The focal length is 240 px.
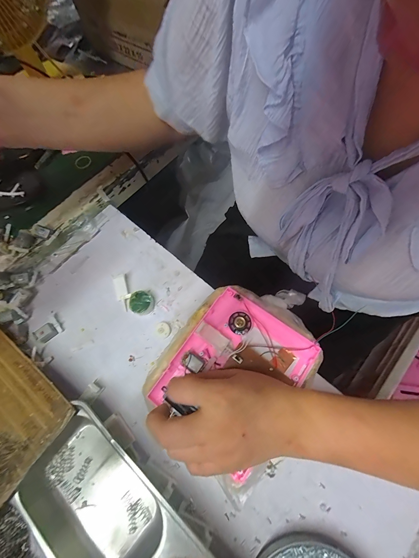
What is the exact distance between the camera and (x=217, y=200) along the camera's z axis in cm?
82.7

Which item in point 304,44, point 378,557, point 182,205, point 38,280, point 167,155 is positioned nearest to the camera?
point 304,44

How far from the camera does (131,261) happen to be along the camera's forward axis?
38.9 centimetres

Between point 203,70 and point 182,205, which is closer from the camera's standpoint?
point 203,70

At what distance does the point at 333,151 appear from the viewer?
0.193 meters

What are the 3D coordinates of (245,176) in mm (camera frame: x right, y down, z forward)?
(42, -118, 283)

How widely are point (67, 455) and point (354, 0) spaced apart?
47.2cm

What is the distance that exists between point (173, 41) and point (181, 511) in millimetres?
503

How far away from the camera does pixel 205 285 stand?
1.183 feet

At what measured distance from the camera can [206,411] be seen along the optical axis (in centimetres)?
20.0

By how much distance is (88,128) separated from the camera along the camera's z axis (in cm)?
29.4

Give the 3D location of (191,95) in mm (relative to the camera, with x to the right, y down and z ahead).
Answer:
(-21, -217, 288)

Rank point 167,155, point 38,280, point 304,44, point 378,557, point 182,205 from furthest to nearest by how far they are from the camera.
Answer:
point 182,205, point 167,155, point 38,280, point 378,557, point 304,44

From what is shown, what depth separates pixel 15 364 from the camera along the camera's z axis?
30.6cm

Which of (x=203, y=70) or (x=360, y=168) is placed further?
(x=203, y=70)

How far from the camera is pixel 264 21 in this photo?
0.166 m

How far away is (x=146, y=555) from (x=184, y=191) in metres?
0.859

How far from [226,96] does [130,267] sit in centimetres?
25.9

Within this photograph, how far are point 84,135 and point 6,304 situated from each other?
258 millimetres

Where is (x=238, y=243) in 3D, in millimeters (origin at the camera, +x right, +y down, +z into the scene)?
(54, -66, 452)

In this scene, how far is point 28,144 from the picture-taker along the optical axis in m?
0.269

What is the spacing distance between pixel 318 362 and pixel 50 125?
0.396 metres

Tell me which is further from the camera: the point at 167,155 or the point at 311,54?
the point at 167,155
